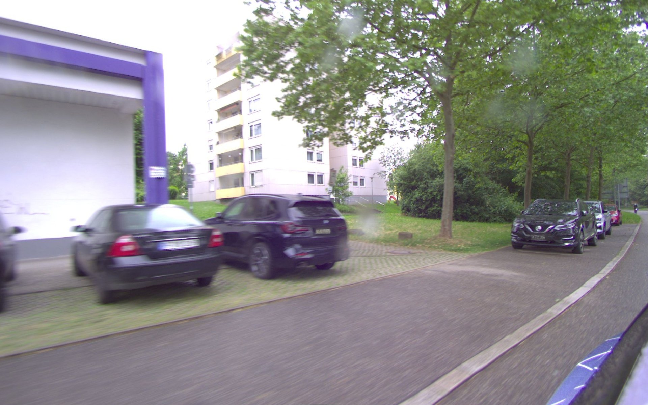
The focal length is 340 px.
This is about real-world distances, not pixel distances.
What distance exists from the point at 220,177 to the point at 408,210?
2386cm

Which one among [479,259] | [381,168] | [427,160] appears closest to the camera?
[479,259]

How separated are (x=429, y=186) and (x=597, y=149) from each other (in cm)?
2195

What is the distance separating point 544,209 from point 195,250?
39.9ft

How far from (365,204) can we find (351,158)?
630 cm

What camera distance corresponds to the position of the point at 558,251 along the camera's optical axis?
32.3 feet

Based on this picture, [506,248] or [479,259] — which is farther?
[506,248]

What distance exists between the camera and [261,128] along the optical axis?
35.4 meters

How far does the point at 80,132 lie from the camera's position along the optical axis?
10631 mm

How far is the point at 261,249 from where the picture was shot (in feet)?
21.7

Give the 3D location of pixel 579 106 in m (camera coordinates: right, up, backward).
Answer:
(9.68, 3.29, -12.49)

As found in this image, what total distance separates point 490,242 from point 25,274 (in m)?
12.9

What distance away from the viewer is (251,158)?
37.3 meters

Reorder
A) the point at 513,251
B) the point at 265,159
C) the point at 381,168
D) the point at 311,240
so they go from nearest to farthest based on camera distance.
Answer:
the point at 311,240, the point at 513,251, the point at 265,159, the point at 381,168

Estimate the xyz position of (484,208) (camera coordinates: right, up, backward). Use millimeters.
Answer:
(11560, -637, -23462)

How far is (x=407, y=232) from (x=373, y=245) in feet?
11.7

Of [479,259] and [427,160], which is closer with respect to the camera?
[479,259]

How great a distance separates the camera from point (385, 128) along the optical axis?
1543cm

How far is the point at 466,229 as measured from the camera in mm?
16777

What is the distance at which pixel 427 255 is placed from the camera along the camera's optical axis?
30.5 ft

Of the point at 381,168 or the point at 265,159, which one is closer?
the point at 265,159

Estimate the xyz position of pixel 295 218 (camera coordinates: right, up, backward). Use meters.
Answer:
(-0.45, -0.36, -6.20)

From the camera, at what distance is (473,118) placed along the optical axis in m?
17.7
